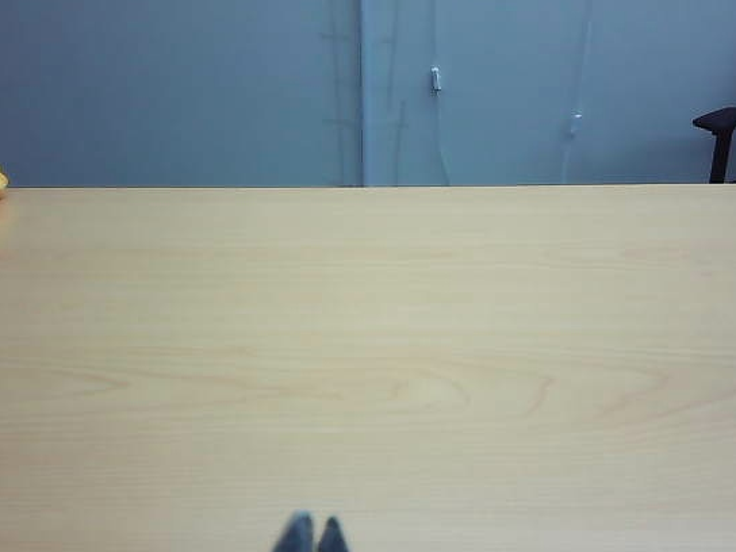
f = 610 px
Measured from the camera, the farther of pixel (421, 407) and pixel (15, 154) is pixel (15, 154).
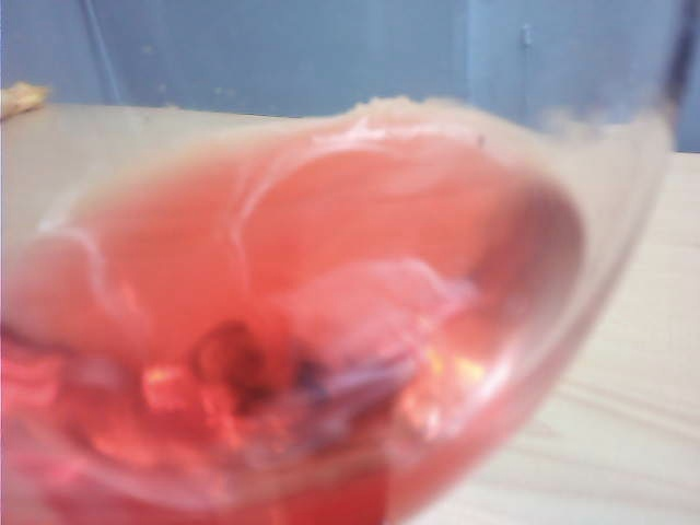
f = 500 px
Measured from the camera, the farther of pixel (648, 376) and pixel (684, 454) is pixel (648, 376).
